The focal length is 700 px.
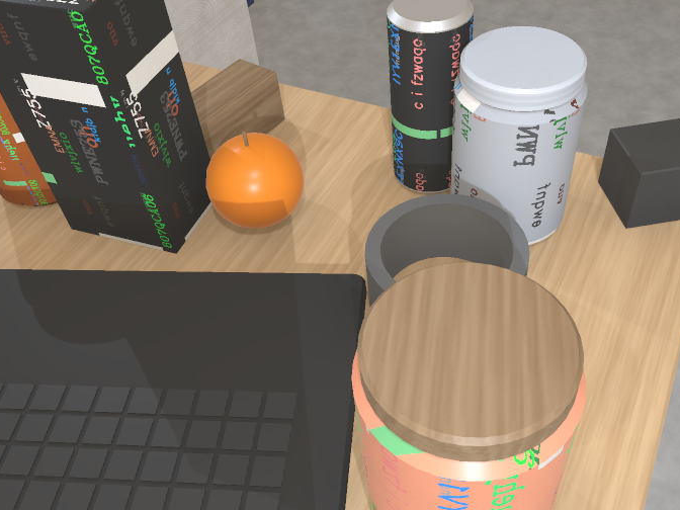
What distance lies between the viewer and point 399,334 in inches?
10.09

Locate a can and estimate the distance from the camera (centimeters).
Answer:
(425, 86), 43.3 centimeters

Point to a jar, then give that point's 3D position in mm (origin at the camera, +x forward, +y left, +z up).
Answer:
(519, 123), at (382, -99, 72)

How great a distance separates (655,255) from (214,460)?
0.300 metres

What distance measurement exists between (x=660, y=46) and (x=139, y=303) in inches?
78.54

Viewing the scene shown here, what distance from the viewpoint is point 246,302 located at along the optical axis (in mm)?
432

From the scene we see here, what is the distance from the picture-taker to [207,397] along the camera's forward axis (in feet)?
1.266

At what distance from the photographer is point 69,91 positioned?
0.402 meters

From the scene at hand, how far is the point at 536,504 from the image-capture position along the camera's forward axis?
10.47 inches

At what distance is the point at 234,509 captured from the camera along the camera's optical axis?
34.0 cm

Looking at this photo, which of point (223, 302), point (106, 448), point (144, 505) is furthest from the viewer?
point (223, 302)

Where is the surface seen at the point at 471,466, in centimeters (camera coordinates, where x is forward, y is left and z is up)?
(23.6, -4.5, -7.2)

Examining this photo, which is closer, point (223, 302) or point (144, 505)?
point (144, 505)

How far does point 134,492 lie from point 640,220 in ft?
1.146

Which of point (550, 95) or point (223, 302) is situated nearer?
point (550, 95)

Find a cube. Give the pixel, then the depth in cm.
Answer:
[655, 172], 42.6 cm

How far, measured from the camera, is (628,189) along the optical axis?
0.446 m

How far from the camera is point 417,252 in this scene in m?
0.452

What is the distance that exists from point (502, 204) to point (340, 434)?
17.2cm

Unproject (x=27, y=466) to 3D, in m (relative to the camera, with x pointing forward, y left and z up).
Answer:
(0.367, 0.162, -0.110)
